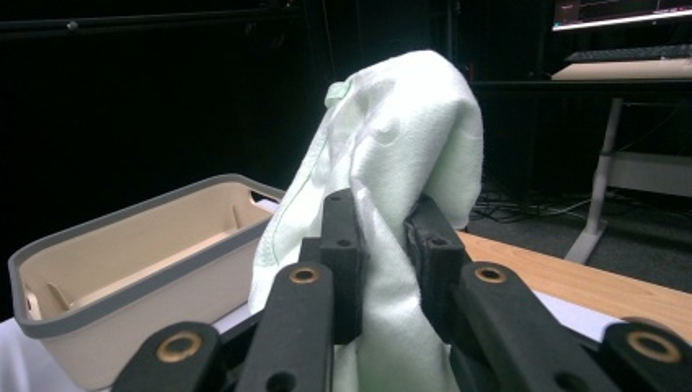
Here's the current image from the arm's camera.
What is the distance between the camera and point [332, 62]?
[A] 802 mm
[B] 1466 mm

[B]

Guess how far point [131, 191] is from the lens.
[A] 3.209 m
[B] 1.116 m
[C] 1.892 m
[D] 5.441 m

[B]

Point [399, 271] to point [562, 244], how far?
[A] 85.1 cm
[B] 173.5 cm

[B]

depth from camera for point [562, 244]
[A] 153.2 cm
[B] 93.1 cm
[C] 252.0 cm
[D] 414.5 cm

[A]

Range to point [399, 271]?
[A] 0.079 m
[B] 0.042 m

[A]

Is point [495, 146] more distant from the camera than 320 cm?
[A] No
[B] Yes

[A]

